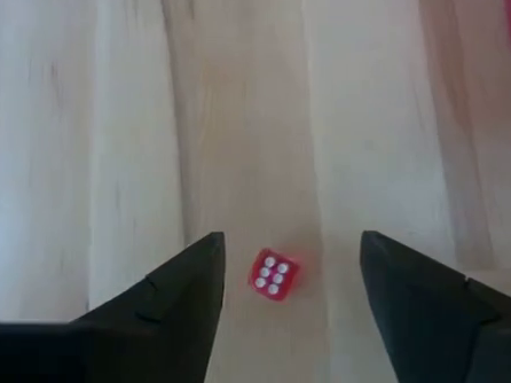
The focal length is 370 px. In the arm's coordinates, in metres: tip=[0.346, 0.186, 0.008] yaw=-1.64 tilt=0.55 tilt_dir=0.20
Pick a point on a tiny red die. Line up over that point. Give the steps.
Tiny red die: pixel (275, 268)
Spot straight below the gripper: (301, 244)
Error right in the picture: about -0.007 m
Error up in the picture: about -0.008 m
Picture right, in the arm's axes = (cos(yaw), sin(yaw)) = (cos(-1.64), sin(-1.64)) = (-0.069, -0.998)
Picture up, in the arm's axes = (-sin(yaw), cos(yaw)) = (0.998, -0.069)
Move = error right * picture right + error up * picture up = -0.007 * (-0.069, -0.998) + (-0.008) * (0.998, -0.069) = (-0.008, 0.008) m
Target = tip + move = (0.346, 0.186) + (-0.008, 0.008) = (0.338, 0.194) m
Distance to move = sqrt((-0.008)^2 + 0.008^2) = 0.011 m
Already lined up (within 0.02 m)? 0.011 < 0.02, so yes
